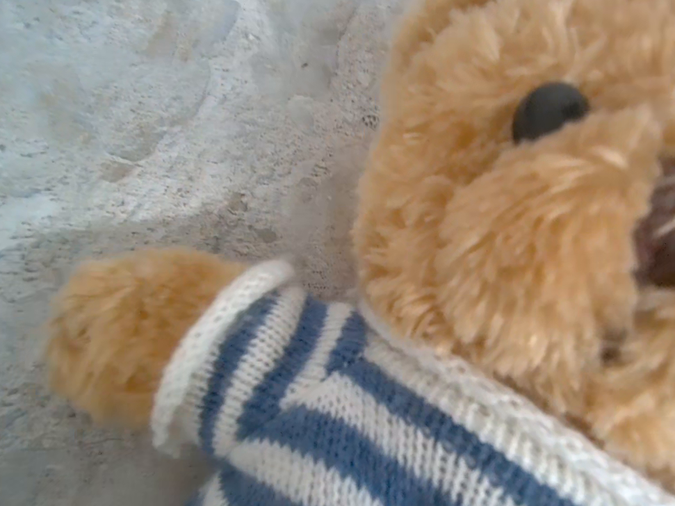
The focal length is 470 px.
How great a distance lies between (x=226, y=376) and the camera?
0.329ft

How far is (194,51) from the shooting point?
0.16 meters

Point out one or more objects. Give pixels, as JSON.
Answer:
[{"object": "knitted striped shirt", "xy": [386, 450]}]

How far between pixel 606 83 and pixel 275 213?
105mm

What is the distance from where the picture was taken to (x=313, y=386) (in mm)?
94

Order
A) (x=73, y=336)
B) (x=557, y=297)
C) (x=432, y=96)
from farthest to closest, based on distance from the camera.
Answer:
(x=73, y=336)
(x=432, y=96)
(x=557, y=297)

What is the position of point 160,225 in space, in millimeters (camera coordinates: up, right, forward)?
(6, -52, 147)

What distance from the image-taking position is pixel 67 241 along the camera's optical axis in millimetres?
138

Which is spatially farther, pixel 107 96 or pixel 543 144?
pixel 107 96

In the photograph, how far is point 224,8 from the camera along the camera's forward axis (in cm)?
16.9

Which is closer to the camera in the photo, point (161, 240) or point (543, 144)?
point (543, 144)

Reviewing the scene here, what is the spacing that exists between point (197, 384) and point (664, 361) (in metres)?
0.09

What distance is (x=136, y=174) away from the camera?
5.83 inches

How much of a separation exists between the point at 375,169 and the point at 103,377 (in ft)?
0.27

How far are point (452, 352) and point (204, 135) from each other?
0.365 feet

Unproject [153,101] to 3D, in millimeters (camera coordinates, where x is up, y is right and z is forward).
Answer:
(42, -55, 154)

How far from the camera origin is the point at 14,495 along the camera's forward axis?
0.395 feet

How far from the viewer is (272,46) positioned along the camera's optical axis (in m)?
0.17
